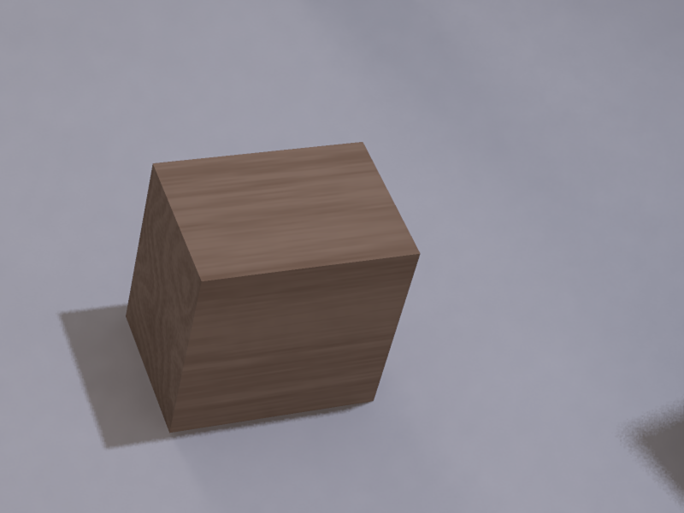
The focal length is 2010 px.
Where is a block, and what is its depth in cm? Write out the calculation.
Location: (268, 283)
Edge pixels: (259, 152), (286, 414)
Span in the image = √((286 - 259)² + (414 - 152)²) = 263 px
Real span ≈ 7.9 cm
Depth = focal length × real span / span in the image = 2010 × 7.9 / 263 = 60.4 cm
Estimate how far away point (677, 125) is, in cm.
73.4
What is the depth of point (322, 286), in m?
0.56
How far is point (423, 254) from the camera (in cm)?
66.0
